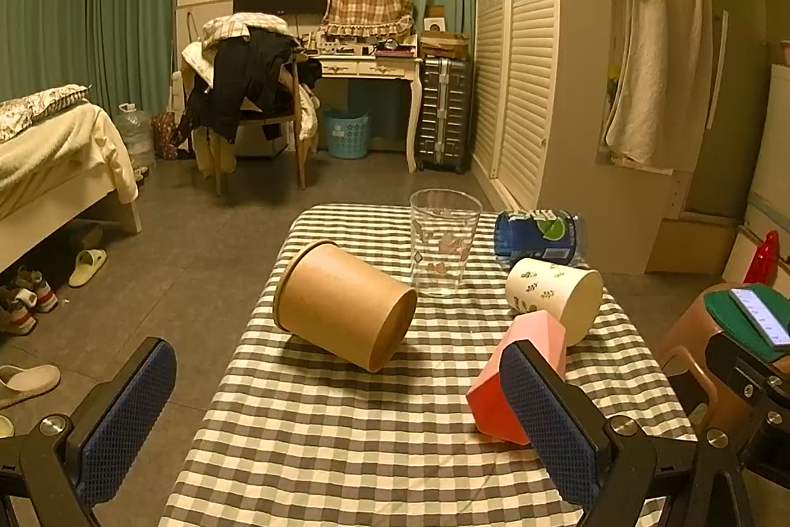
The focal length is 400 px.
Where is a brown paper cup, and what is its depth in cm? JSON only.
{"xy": [332, 298], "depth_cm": 27.7}
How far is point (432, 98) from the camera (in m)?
2.17
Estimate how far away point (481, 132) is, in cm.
220.6
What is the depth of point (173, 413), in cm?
78.8
